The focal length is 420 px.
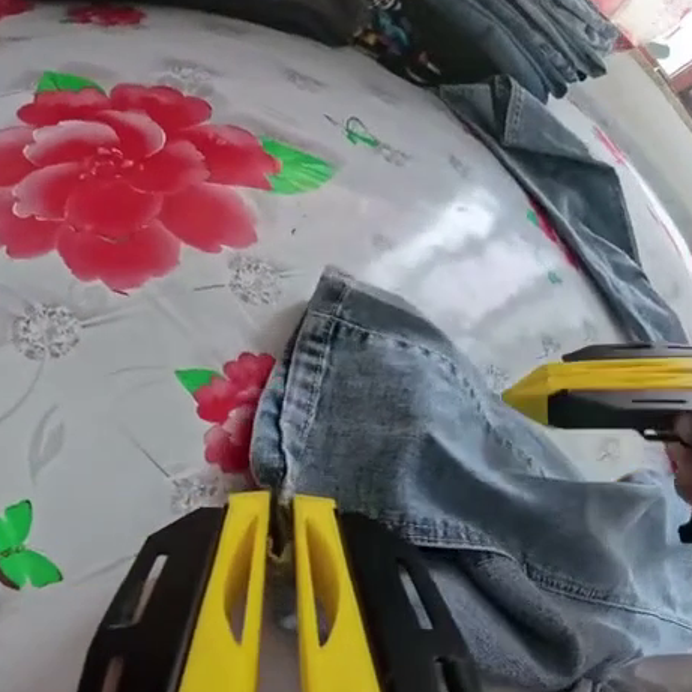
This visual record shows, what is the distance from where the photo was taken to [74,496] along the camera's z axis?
0.506ft

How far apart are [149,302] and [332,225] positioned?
0.158m

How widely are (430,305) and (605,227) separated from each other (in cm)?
52.1

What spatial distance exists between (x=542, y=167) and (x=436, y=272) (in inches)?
17.49

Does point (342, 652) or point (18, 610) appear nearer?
point (342, 652)

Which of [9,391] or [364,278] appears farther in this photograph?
[364,278]

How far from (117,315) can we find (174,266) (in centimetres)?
4.9

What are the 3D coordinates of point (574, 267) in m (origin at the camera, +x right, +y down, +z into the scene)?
(0.323, -0.130, 0.579)

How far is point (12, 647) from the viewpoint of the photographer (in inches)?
4.18

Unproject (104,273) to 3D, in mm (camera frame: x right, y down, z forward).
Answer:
(-133, -49, 221)

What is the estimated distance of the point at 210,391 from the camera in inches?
8.54

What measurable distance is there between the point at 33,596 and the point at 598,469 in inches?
18.32

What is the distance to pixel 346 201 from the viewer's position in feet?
1.169

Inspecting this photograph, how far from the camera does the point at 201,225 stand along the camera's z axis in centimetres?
27.0

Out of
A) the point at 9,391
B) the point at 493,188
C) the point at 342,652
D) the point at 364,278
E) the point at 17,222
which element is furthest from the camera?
the point at 493,188

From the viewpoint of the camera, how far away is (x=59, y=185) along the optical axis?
0.236 meters

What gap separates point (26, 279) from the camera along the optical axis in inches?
7.74

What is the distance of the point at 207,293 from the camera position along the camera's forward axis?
247mm

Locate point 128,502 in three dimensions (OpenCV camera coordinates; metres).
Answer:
(-0.099, 0.066, 0.165)

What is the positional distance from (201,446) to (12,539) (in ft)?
0.334

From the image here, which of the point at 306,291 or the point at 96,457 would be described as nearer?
the point at 96,457

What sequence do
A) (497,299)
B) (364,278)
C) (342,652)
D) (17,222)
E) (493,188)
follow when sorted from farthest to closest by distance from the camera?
(493,188)
(497,299)
(364,278)
(17,222)
(342,652)

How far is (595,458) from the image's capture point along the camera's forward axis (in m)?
0.381
